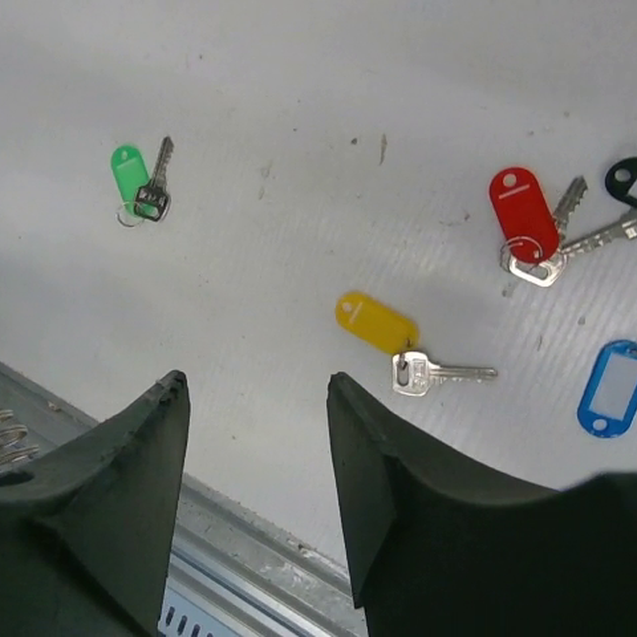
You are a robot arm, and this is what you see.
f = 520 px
The horizontal direction the yellow segment must move in the image to reach the green tag is left.
Vertical direction of the yellow segment from the green tag in the frame: down
